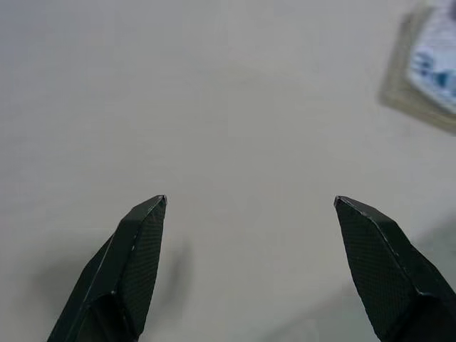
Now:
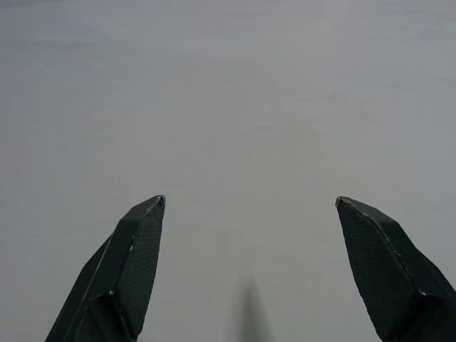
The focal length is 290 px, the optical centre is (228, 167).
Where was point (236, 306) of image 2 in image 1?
hidden
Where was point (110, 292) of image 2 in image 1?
on the gripper
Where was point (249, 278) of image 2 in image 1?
hidden
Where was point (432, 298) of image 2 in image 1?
on the gripper
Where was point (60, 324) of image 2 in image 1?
on the gripper
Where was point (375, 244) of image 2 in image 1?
on the gripper
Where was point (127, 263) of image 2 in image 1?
on the gripper
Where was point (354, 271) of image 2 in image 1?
on the gripper
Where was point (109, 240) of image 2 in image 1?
on the gripper
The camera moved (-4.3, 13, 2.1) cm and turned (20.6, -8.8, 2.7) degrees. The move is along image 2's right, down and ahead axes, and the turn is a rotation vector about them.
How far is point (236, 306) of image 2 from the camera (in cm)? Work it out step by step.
Same point in image 1: hidden, so can't triangulate
Depth ≈ 16.3 cm
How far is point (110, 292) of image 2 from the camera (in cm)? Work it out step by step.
Same point in image 1: it moves with the camera, so can't triangulate
Depth ≈ 6.3 cm
